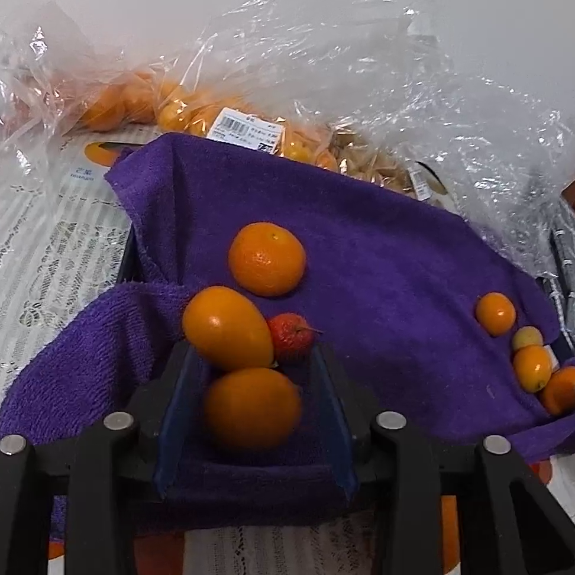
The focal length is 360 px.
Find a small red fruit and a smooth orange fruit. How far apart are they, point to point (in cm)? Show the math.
Small red fruit: at (290, 330), depth ≈ 16.0 cm
Smooth orange fruit: at (264, 258), depth ≈ 17.9 cm
Difference in the image plane ≈ 3.4 cm
Depth difference = 17.9 - 16.0 = 1.9 cm
Distance = sqrt(difference in the image plane^2 + depth difference^2) = sqrt(3.4^2 + 1.9^2) = 3.9 cm
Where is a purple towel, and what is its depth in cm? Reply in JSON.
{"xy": [396, 279], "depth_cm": 24.5}
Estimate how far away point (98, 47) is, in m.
0.326
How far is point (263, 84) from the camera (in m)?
0.313
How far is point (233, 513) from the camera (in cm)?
10.3
